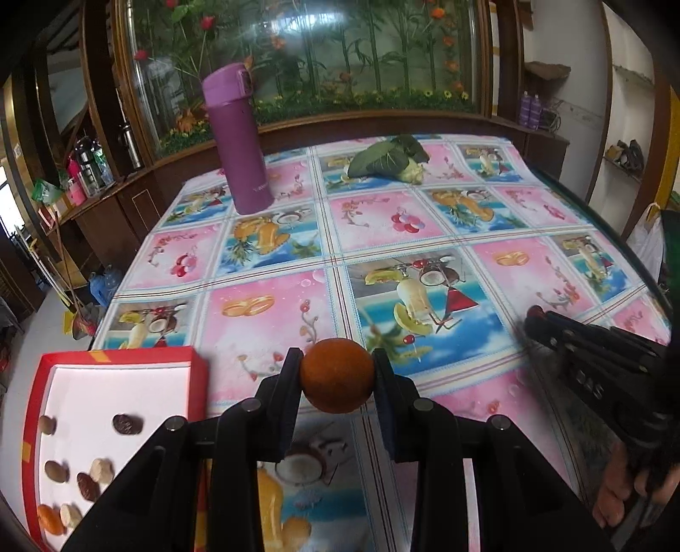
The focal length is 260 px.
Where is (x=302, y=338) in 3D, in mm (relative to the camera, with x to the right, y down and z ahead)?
(-29, 42, 214)

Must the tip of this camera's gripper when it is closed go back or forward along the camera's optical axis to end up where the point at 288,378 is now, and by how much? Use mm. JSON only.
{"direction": "back", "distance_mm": 34}

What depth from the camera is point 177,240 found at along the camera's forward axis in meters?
0.34

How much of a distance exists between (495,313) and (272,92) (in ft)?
4.30

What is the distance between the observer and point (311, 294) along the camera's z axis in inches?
9.68

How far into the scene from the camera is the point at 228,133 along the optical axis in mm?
283

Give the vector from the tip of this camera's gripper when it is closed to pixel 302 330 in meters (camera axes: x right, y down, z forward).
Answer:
(-0.029, 0.002, 0.088)

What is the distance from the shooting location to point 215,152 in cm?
103.5

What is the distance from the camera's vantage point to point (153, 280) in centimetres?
28.4

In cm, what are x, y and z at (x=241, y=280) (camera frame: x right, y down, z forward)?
(-10.3, -0.7, 27.0)

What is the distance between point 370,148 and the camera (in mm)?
412

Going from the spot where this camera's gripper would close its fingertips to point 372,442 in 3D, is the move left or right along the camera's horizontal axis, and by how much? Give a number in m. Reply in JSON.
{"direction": "right", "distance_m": 0.023}

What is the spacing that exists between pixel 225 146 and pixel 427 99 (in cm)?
122.6

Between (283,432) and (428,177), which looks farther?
(428,177)

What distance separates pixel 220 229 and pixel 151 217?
3.918 ft

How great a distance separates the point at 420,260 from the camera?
26.4cm

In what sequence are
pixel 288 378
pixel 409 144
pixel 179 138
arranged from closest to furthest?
pixel 288 378 → pixel 409 144 → pixel 179 138

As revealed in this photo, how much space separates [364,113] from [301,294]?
1.13 metres

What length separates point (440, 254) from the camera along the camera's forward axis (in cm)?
26.6

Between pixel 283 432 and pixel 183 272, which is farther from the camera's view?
pixel 183 272

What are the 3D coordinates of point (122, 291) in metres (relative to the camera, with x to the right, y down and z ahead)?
(-0.290, 0.005, 0.267)

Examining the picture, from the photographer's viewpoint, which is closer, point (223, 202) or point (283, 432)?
point (283, 432)

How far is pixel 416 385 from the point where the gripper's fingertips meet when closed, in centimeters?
8.1

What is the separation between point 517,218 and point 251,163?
1.291 ft

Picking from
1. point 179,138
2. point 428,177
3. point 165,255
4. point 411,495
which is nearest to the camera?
point 411,495

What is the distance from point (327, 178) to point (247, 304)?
289 mm

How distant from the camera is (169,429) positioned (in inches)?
2.38
